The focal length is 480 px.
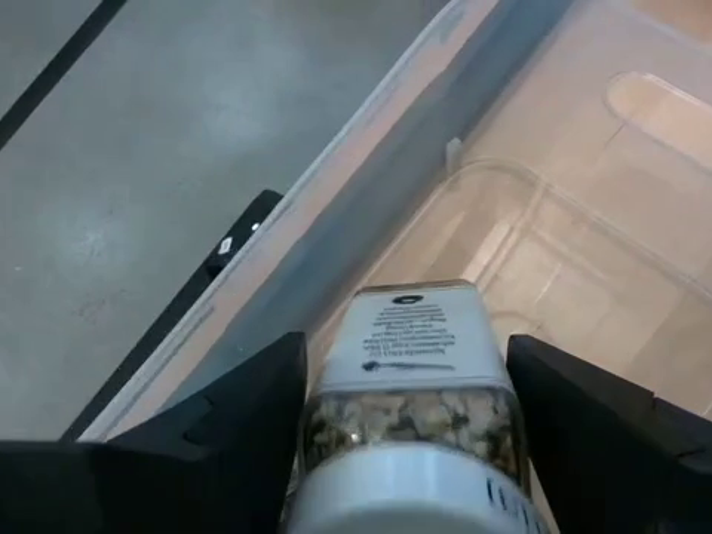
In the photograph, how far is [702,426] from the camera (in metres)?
0.064

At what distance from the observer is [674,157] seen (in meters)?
0.174

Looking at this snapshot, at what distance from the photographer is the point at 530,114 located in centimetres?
18.5

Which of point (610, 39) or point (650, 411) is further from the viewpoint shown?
point (610, 39)

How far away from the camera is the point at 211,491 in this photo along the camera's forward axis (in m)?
0.056

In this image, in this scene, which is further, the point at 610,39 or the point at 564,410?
the point at 610,39

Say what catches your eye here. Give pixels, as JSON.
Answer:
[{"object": "clear jar", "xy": [411, 389]}]

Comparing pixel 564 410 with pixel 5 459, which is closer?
pixel 5 459

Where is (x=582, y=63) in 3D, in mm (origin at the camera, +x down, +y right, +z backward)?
(-79, 87, -186)

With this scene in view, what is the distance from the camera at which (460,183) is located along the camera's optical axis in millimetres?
183

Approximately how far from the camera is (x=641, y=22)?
0.614 feet

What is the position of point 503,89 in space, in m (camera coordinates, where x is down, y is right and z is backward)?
(-0.069, 0.058, -0.189)

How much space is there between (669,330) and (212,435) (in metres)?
0.159

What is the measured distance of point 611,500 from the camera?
0.068 meters

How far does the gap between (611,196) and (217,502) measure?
168 mm

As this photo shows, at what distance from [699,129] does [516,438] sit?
0.161 m

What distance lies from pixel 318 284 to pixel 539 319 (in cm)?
7.8

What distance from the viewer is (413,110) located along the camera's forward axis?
173 millimetres
